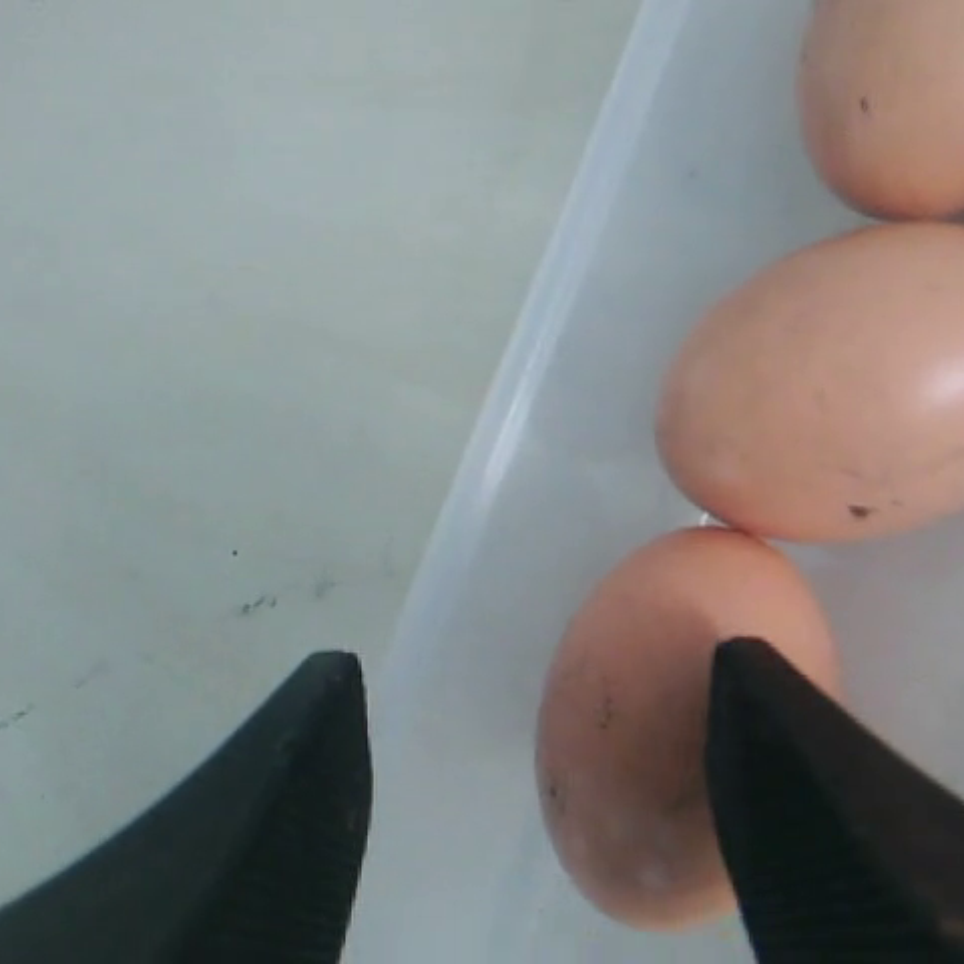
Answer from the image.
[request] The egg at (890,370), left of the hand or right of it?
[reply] right
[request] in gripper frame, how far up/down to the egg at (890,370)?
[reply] up 40 mm
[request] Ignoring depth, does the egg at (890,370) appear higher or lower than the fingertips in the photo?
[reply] higher
